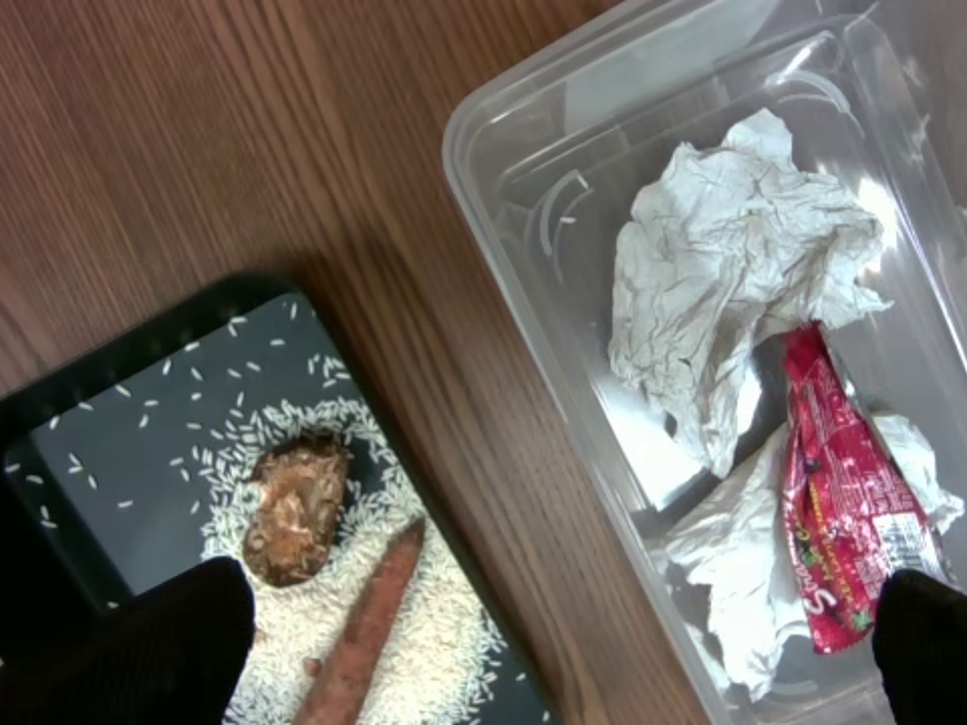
Along the approach vector, what's the offset from the TCP to the brown stick? Reply in plain English. Answer: 12.3 centimetres along the approach axis.
From the wrist cam's point of view, where is the brown stick relative to the gripper's aim, horizontally and vertically? Reply in plain English. Answer: You'd go 10.0 centimetres left and 18.4 centimetres down.
Along the gripper's pointing direction, how far is the fingertip plane from the red wrapper? Reply in plain English. Answer: 14.5 centimetres ahead.
